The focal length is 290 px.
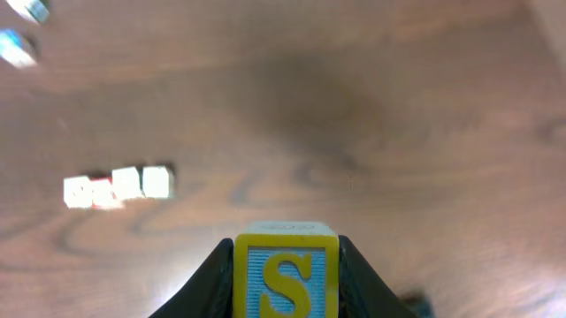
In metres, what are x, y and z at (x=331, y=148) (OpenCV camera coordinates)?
(0.076, -0.014, 0.430)

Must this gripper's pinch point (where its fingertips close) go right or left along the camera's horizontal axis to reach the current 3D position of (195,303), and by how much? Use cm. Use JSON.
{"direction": "left", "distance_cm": 1.7}

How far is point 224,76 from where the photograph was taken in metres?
0.451

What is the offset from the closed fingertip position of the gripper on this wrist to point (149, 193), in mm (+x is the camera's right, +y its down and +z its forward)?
(-170, 12, 279)

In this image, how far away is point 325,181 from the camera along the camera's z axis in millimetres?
418

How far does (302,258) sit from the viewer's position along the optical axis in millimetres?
82

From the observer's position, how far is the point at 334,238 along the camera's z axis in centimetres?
8.4

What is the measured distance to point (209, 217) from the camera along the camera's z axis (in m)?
0.395

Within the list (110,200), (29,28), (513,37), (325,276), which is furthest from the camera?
(513,37)

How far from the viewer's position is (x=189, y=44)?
0.462m

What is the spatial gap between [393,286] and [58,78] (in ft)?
1.887

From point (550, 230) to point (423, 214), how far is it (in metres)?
0.191

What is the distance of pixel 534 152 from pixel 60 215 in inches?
27.81

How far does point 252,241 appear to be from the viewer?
3.24 inches

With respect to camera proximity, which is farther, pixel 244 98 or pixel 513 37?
pixel 513 37

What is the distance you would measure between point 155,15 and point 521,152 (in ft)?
2.066

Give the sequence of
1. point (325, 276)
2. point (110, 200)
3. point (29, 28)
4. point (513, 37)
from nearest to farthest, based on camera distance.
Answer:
1. point (325, 276)
2. point (110, 200)
3. point (29, 28)
4. point (513, 37)

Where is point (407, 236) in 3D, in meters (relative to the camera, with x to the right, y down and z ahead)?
(0.179, 0.111, 0.403)

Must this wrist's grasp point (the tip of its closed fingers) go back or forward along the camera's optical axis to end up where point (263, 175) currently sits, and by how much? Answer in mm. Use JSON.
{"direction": "forward", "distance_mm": 320}

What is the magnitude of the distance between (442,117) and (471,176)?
10.0 cm

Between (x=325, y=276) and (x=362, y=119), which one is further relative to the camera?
(x=362, y=119)

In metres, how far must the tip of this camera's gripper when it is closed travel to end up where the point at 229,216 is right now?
0.314

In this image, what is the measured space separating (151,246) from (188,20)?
1.179 ft

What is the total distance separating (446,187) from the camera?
424mm

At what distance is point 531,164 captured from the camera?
44.2cm

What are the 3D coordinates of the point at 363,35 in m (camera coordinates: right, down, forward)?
(0.140, -0.208, 0.486)

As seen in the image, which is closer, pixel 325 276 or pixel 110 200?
pixel 325 276
